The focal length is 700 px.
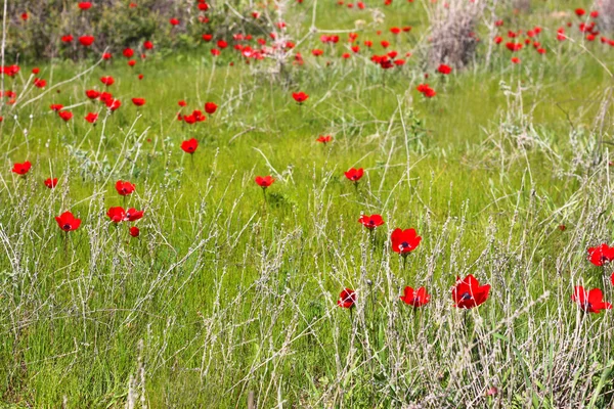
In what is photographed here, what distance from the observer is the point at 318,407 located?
82.5 inches

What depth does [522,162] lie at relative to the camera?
446 centimetres

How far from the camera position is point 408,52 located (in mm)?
7328

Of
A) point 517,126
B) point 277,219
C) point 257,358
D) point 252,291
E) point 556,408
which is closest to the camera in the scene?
point 556,408

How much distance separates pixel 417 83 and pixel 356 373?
471 cm

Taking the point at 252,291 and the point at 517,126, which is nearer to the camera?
the point at 252,291

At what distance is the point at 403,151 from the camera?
15.3 feet

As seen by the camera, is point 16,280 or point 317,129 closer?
point 16,280

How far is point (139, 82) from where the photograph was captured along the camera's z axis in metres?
6.80

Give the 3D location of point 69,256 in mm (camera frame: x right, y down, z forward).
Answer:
(-964, 209, 2828)

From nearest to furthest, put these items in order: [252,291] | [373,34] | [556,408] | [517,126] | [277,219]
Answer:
[556,408]
[252,291]
[277,219]
[517,126]
[373,34]

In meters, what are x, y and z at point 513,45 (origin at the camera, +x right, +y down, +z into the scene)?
(1.89, -1.46, 6.40)

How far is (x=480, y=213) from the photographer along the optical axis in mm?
3568

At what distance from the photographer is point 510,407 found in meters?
1.86

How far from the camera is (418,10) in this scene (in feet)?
42.9

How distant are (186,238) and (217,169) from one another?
1.16 meters

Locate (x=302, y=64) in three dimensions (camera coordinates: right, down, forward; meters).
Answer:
(-0.04, -1.36, 6.78)

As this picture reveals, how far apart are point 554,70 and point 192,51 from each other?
14.5 ft

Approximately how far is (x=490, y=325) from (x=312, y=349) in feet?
1.93

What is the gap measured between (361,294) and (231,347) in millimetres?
417

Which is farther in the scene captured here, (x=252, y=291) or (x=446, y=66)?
(x=446, y=66)

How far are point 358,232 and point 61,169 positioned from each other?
1.96 m

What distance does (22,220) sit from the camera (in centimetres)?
272
